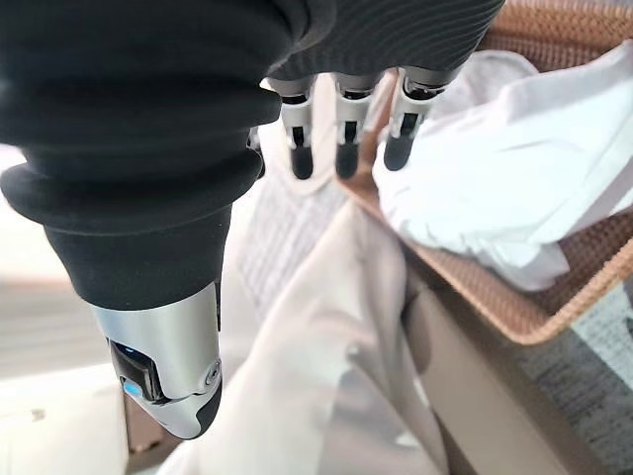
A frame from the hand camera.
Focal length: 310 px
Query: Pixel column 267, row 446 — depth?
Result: 34.6 centimetres
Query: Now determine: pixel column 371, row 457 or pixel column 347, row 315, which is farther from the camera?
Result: pixel column 347, row 315
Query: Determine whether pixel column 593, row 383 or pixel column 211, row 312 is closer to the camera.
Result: pixel column 211, row 312
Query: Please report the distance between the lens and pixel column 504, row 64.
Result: 38.2 centimetres
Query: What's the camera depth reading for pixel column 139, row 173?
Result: 4.9 centimetres
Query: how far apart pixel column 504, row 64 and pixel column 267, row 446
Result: 53.0 centimetres
